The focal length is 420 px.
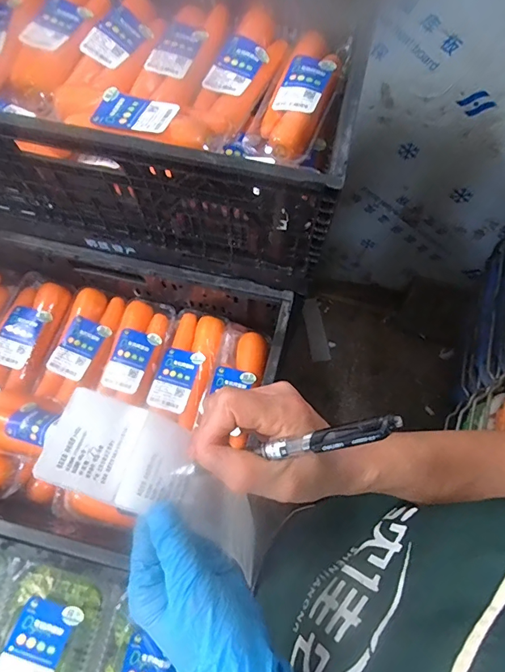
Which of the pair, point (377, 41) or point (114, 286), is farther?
point (377, 41)

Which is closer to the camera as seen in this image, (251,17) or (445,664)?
(445,664)

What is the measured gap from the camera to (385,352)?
1460 mm

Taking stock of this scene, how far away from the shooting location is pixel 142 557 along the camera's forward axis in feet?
0.842

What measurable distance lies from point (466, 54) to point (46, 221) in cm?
78.3

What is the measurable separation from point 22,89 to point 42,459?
0.568 m

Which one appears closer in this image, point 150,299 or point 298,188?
point 298,188

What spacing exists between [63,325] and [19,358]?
83mm

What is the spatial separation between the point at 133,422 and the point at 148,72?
1.739ft

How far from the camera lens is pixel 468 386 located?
103.1 cm

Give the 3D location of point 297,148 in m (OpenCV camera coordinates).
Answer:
(0.059, -0.247, 0.549)

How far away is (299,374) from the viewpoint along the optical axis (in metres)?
1.398

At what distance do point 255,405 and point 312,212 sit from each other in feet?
0.906

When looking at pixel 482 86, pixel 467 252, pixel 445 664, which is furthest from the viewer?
pixel 467 252

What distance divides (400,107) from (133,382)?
774 mm

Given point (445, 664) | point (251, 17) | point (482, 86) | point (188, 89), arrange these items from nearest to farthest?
point (445, 664) → point (188, 89) → point (251, 17) → point (482, 86)

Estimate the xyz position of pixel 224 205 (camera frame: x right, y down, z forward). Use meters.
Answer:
(-0.032, -0.151, 0.484)

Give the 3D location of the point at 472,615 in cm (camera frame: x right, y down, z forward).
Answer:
(11.8, 14.9, 22.3)

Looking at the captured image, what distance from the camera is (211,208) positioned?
1.627 ft

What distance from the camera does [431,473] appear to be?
1.001 feet

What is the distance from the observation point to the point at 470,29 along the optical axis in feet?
2.381

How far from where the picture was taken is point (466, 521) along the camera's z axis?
27.8cm

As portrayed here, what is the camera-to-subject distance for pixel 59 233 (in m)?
0.619
